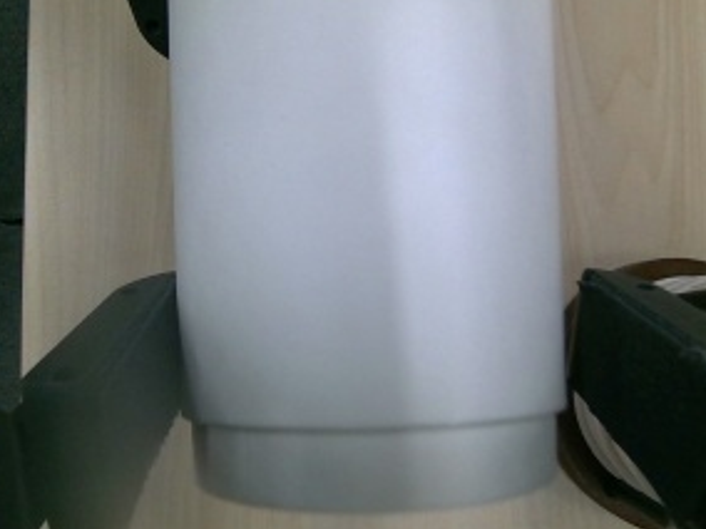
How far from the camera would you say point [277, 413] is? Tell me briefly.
7.4 centimeters from the camera.

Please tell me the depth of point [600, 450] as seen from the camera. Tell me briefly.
Somewhere near 19.8 centimeters.

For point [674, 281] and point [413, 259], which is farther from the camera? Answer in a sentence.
It's point [674, 281].

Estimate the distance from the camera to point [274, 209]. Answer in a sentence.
It's roughly 7.5 centimeters from the lens.

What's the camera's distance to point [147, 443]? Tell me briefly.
7.6 centimeters.

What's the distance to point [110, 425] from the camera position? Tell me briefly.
About 6.6 centimeters from the camera.

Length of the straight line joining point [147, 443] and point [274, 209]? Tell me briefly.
About 3.8 centimeters.

